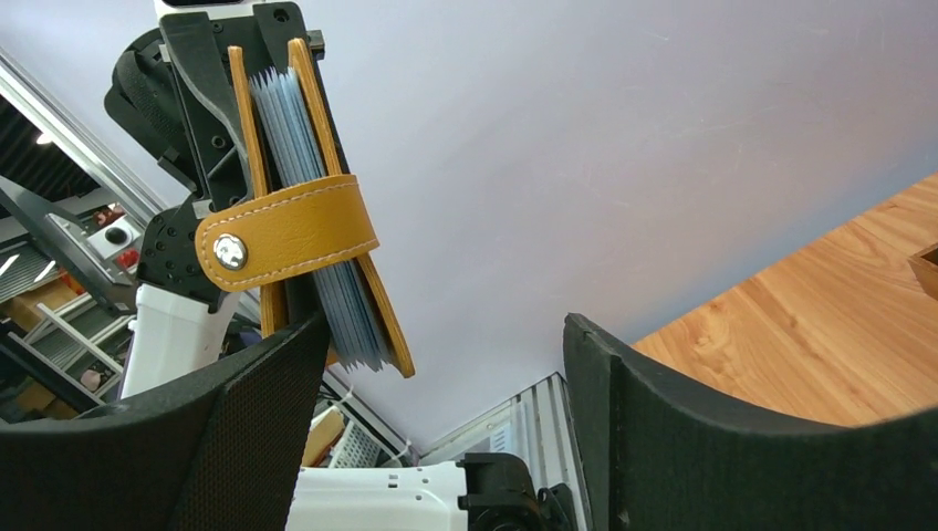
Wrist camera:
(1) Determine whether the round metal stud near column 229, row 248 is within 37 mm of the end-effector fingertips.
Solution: No.
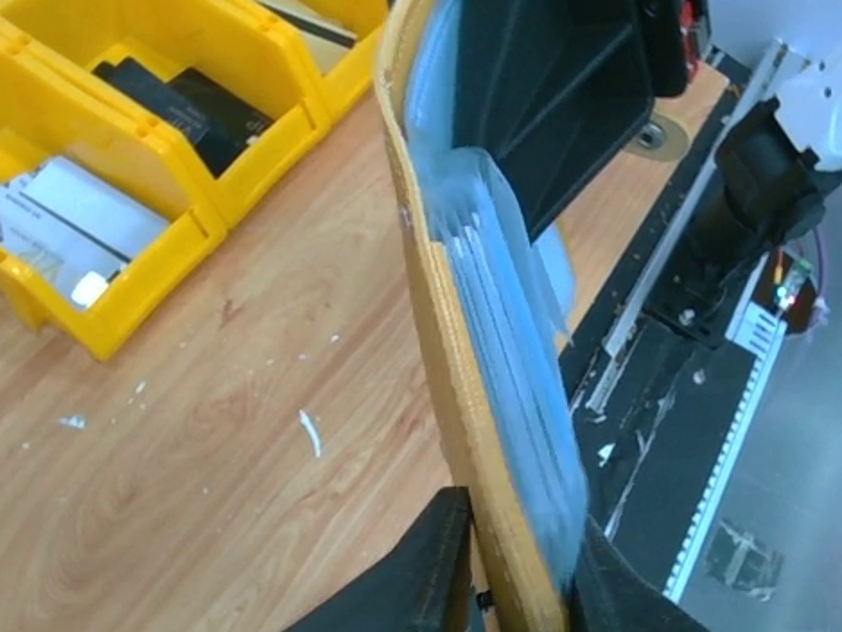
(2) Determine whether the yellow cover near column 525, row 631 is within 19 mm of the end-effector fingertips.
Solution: No.
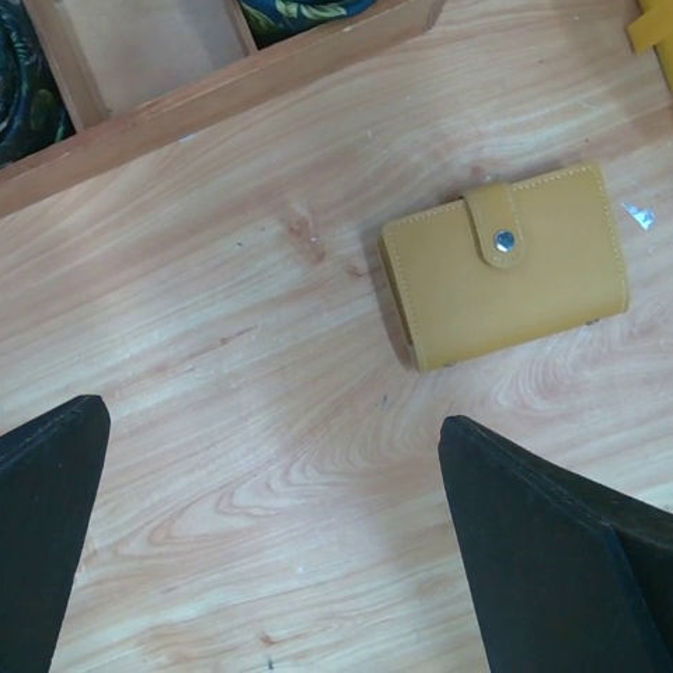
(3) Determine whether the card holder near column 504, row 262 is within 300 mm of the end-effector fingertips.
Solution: Yes.
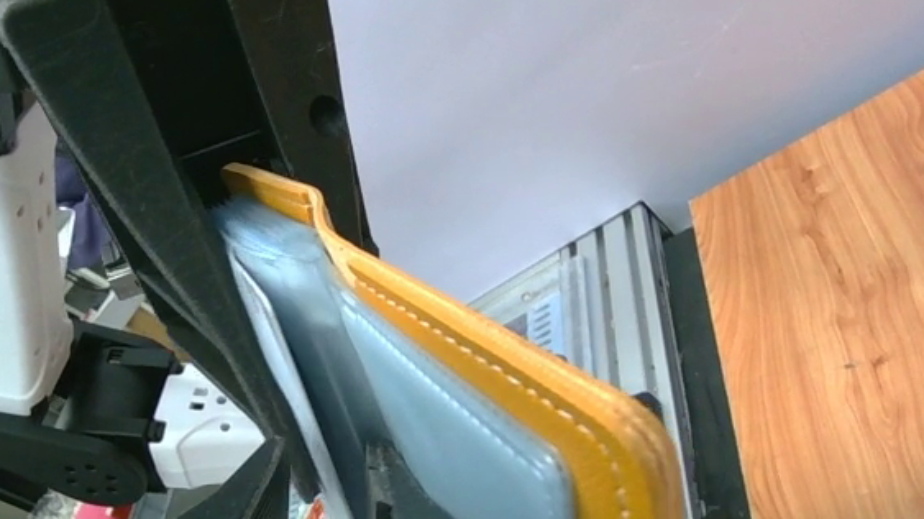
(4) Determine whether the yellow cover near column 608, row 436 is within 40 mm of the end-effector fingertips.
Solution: No.
